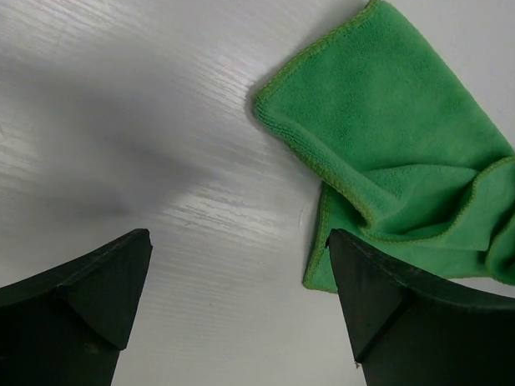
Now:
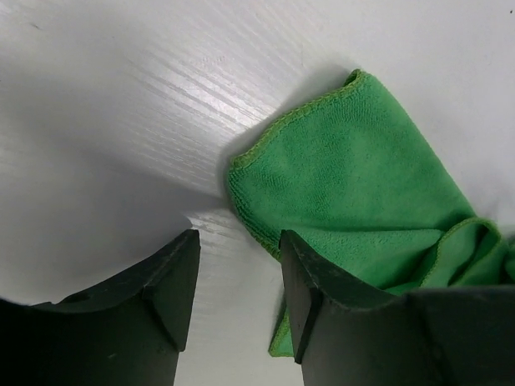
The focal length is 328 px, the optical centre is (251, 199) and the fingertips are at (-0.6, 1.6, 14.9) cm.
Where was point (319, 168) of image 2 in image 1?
[339, 103]
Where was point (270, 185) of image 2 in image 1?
[293, 119]
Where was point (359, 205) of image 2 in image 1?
[384, 140]
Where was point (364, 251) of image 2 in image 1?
[395, 189]
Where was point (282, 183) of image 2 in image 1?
[304, 117]
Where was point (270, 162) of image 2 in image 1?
[290, 97]
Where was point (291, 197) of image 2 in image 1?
[314, 131]
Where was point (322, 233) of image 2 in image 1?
[349, 168]
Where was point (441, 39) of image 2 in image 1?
out of view
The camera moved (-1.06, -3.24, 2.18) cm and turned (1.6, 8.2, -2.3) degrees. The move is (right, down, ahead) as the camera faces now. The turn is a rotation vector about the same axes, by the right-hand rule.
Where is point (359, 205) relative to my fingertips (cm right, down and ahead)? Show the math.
Same point in image 1: (384, 140)
Lens distortion: small
With the camera's turn undone = (384, 140) rotated by (-1.6, -8.2, 2.3) degrees = (333, 156)
Disparity in y = 156 − 205 = -49 px
Pixels from centre = 156 − 199 = -43 px
Depth = (focal length × move down − pixels from centre × move ahead) / disparity = (328 × (-3.24) − (-43) × 2.18) / (-49) = (-1062.72 − (-93.74)) / (-49) = -968.98 / (-49) = 19.8 cm
Right of the camera = (x − centre x) × depth / focal length = (359 − 251) × 19.8 / 328 = 6.5 cm
Down from the camera = (y − centre y) × depth / focal length = (205 − 199) × 19.8 / 328 = 0.4 cm
Offset = (right, down, depth) − fingertips = (6.5, 0.4, 19.8) − (-0.6, 1.6, 14.9) = (7.1, -1.2, 4.9) cm
Between the fingers? no
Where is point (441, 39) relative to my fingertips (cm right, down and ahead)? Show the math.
Same point in image 1: out of view, so can't triangulate
Depth by eye ≈ 18.2 cm
Right of the camera ≈ 10.7 cm
Down from the camera ≈ -9.0 cm
Offset = (right, down, depth) − fingertips = (10.7, -9.0, 18.2) − (-0.6, 1.6, 14.9) = (11.3, -10.6, 3.3) cm
Between the fingers? no
